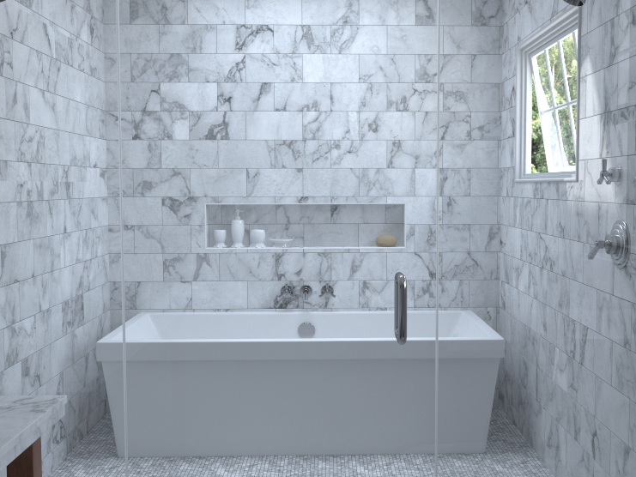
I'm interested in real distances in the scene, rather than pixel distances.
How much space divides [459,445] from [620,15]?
3.34 metres

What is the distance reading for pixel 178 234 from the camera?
617 centimetres

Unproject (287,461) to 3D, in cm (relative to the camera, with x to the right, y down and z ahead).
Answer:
(-19, 141, 483)

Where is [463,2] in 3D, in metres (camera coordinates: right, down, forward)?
(1.34, -2.18, 6.95)

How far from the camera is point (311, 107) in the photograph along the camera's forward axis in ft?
21.5

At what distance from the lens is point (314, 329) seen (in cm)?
582

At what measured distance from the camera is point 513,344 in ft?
18.8

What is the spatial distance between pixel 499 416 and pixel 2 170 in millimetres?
3983

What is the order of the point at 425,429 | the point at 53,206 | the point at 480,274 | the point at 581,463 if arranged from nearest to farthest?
the point at 581,463 < the point at 425,429 < the point at 53,206 < the point at 480,274

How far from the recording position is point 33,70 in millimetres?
5853

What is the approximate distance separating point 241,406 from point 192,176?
7.09 feet

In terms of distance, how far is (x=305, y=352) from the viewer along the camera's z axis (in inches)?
199

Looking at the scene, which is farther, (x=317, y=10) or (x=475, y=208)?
(x=317, y=10)

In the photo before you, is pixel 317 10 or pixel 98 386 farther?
pixel 317 10

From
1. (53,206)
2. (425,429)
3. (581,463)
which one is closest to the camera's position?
(581,463)

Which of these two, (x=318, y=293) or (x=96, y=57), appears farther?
(x=96, y=57)

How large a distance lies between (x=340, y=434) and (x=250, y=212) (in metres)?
2.13

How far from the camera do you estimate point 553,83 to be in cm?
621

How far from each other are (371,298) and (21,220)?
103 inches

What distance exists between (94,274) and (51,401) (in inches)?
164

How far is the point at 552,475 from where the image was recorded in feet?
16.2

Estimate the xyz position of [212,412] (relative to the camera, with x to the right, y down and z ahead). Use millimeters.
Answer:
(-686, 1132, 5000)

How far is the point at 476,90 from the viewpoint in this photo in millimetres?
6697
